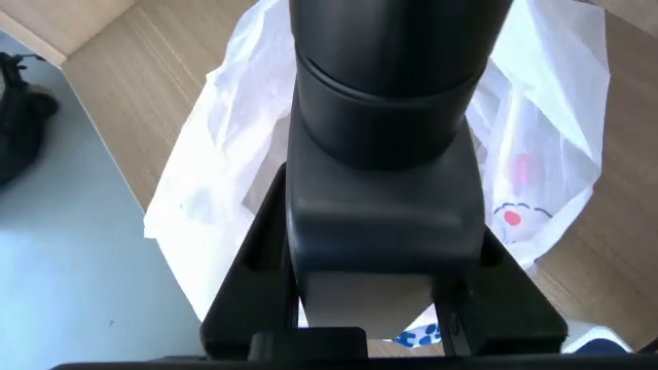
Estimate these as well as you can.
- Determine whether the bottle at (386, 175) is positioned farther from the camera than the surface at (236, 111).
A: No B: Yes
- A: No
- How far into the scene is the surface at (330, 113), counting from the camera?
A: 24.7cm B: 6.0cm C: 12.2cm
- B: 6.0cm
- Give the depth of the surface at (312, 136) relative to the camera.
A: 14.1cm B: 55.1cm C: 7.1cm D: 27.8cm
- C: 7.1cm
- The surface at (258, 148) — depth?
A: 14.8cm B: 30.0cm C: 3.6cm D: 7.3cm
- B: 30.0cm
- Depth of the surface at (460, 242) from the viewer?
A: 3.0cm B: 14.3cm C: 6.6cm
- C: 6.6cm
